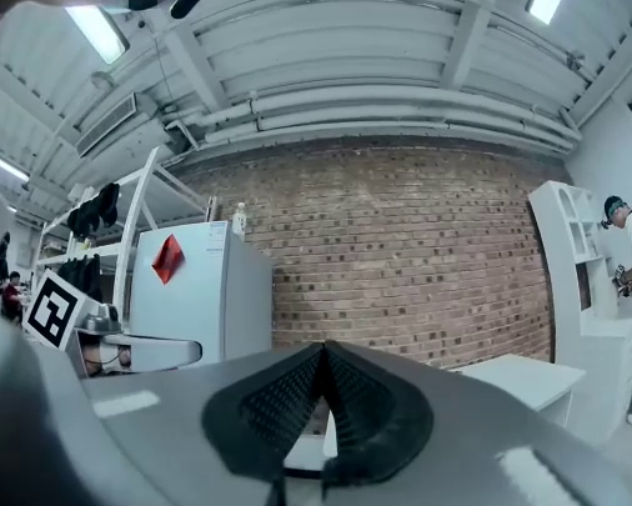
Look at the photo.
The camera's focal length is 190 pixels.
Query: From the camera's point of view, is the spot at 225,194 or the spot at 404,125 farther away?
Result: spot at 225,194
Query: What's the depth of the spot at 452,231 in this frame, in mm? Leave out the unit.
Result: 1100
Query: Estimate the camera's range to the spot at 335,233. Answer in mm. Leave out the unit.
Result: 1216
Query: Checking: how far is the spot at 478,354 from my camera right now, in mm? Leave out the unit.
Result: 881
Query: Distance of the spot at 344,231 from the lens, in mm? Leave out the unit.
Result: 1208
